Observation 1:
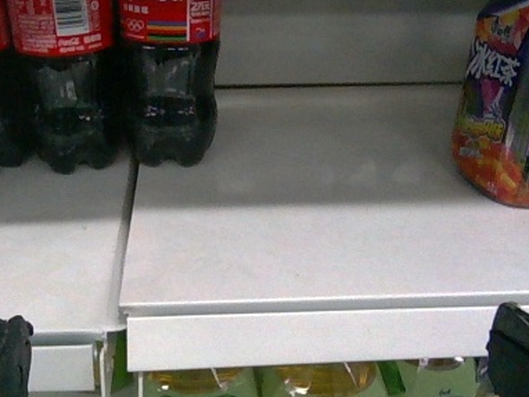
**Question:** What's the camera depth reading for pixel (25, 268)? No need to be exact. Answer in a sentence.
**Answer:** Relative to the camera, pixel (25, 268) sits at a depth of 0.34 m.

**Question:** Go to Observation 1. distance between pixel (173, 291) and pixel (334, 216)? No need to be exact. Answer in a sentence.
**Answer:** From pixel (173, 291) to pixel (334, 216) it is 0.14 m.

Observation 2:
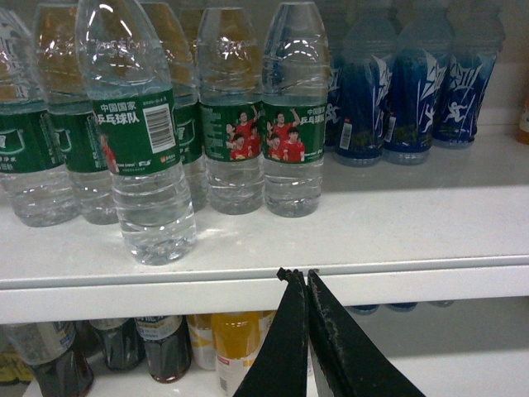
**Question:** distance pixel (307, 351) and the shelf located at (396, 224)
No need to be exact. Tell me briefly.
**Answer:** Straight-line distance, pixel (307, 351) to the shelf located at (396, 224): 0.30 m.

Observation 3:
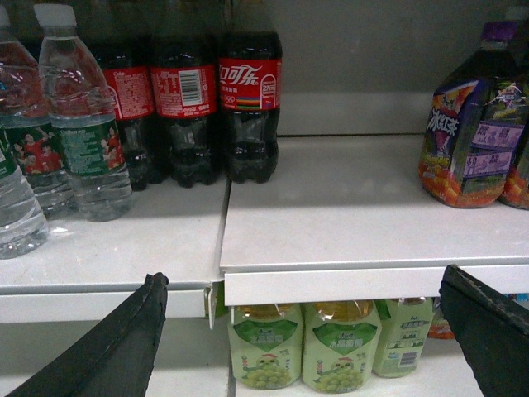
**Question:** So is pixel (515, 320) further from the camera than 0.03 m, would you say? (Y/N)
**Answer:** Y

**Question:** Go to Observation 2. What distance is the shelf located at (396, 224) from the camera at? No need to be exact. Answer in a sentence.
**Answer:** Judging by eye, the shelf located at (396, 224) is 0.34 m from the camera.

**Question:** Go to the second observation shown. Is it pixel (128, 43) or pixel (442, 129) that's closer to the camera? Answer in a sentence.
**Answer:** Looking at pixel (128, 43) and pixel (442, 129), what sits nearer the lens is pixel (128, 43).

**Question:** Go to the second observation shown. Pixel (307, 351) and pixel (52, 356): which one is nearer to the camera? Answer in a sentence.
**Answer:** The nearer to the camera, of pixel (307, 351) and pixel (52, 356), is pixel (307, 351).

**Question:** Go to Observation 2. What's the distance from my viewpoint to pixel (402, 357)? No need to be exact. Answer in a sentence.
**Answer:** Relative to the camera, pixel (402, 357) sits at a depth of 0.54 m.

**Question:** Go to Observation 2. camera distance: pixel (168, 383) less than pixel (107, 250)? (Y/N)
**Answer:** N

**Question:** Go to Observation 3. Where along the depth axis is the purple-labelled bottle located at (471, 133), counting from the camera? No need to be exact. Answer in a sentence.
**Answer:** The camera sees the purple-labelled bottle located at (471, 133) at a depth of 0.34 m.

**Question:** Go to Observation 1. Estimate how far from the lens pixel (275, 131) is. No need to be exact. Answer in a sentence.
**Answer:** Pixel (275, 131) lies at roughly 0.51 m from the camera.

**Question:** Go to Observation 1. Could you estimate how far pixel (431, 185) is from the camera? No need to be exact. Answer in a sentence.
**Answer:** The camera's distance to pixel (431, 185) comes out to 0.44 m.

